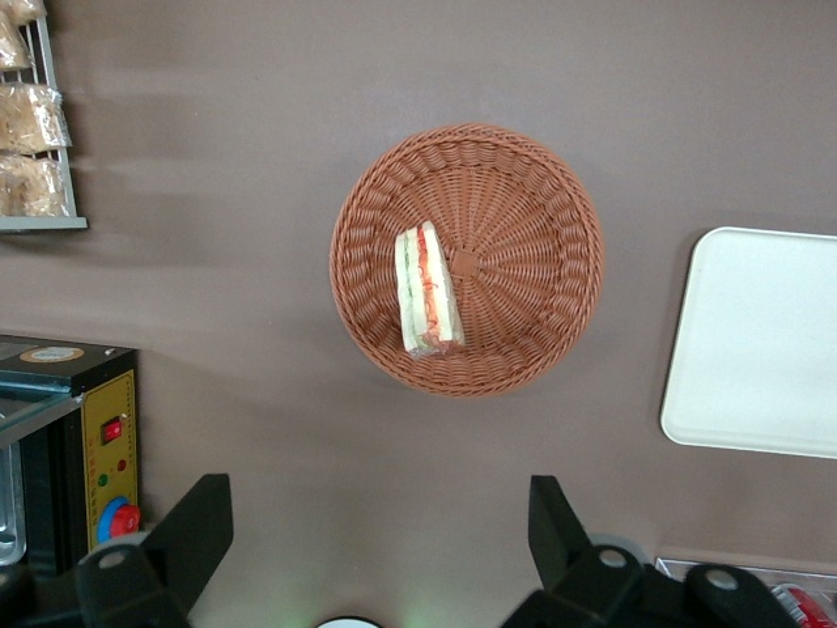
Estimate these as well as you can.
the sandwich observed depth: 495 millimetres.
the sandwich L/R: Right.
